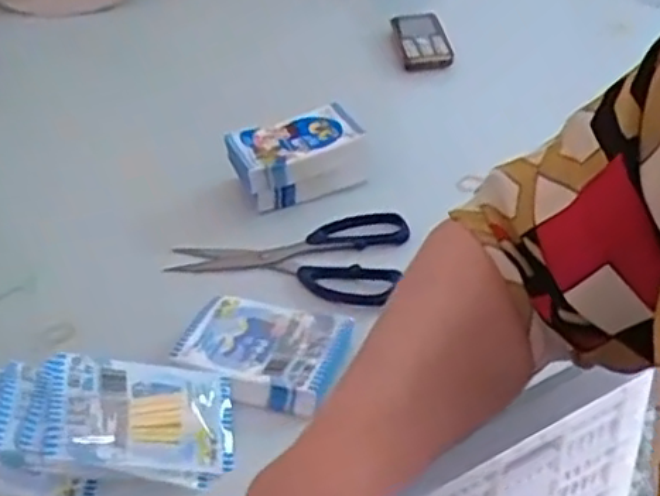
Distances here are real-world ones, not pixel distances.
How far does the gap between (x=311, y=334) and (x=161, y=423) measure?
0.387 feet

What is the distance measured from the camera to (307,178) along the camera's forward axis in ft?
2.34

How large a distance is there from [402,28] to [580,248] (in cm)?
75.0

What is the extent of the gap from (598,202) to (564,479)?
0.86 m

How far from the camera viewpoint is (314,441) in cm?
26.3

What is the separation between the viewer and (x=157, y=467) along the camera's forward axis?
1.536 ft

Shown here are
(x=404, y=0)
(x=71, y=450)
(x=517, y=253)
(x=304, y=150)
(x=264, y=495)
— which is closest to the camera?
(x=264, y=495)

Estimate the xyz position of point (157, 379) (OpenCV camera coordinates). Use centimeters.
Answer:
(-10.3, 7.9, 50.1)

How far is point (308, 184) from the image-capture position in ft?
2.35

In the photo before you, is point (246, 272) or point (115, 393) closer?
point (115, 393)

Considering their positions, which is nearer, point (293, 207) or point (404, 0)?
point (293, 207)

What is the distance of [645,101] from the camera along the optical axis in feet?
0.99

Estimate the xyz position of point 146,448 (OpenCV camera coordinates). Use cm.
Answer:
(-10.2, 11.2, 46.6)

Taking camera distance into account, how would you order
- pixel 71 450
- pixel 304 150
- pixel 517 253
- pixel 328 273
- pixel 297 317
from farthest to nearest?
pixel 304 150 > pixel 328 273 > pixel 297 317 > pixel 71 450 > pixel 517 253

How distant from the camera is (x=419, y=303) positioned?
35.3 centimetres

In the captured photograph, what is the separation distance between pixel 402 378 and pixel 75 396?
0.782ft

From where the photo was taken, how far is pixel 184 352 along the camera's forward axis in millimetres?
541

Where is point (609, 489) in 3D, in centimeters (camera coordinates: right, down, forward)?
(39.2, 33.9, 115.3)

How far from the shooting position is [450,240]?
38.3 cm

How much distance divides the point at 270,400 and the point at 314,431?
254mm

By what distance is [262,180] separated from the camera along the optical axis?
0.70 metres

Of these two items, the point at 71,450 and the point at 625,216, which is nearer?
the point at 625,216

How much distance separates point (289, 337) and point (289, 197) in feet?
0.65
